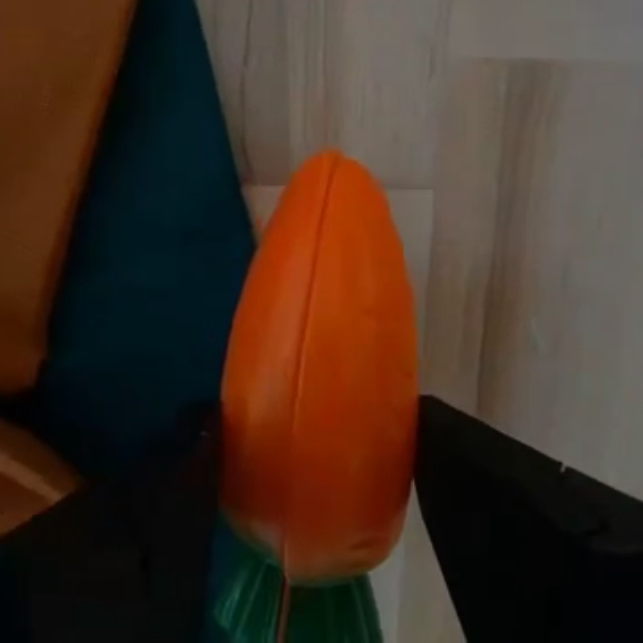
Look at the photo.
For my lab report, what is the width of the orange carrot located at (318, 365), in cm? about 3.1 cm
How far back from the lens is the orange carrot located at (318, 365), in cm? about 8.7 cm
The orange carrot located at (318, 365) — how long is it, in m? about 0.071 m
